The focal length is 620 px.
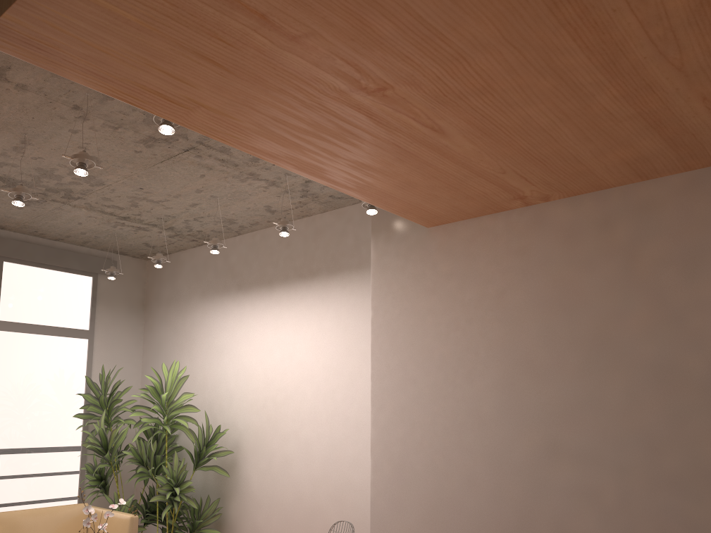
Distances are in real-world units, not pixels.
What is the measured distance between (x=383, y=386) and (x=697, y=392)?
1.81 metres

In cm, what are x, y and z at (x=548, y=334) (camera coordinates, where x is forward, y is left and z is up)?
(332, -104, -36)

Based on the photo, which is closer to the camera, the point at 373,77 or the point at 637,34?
the point at 637,34

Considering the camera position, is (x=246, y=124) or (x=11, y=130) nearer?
(x=246, y=124)

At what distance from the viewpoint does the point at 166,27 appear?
1972mm

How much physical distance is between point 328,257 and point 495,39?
11.8 feet

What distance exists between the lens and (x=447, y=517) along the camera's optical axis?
3.49m

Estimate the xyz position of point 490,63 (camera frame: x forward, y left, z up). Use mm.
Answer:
(2152, -449, 672)

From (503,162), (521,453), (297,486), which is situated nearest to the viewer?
(503,162)

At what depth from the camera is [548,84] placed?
7.48ft

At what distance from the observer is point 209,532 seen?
549 centimetres

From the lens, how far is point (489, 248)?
3658mm

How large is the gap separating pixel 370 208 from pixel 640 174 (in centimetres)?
163

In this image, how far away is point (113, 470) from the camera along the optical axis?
5853mm

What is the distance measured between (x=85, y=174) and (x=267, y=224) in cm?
258

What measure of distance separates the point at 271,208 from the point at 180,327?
208 cm

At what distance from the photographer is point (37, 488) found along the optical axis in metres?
6.01

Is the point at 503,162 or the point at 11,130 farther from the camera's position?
the point at 11,130

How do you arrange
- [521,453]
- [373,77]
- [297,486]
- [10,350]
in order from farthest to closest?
[10,350] > [297,486] > [521,453] > [373,77]

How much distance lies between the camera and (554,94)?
92.4 inches

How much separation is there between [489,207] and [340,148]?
44.8 inches

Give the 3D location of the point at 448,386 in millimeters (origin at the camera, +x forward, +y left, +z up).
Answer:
(3654, -553, -716)

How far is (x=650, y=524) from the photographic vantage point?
9.26 feet
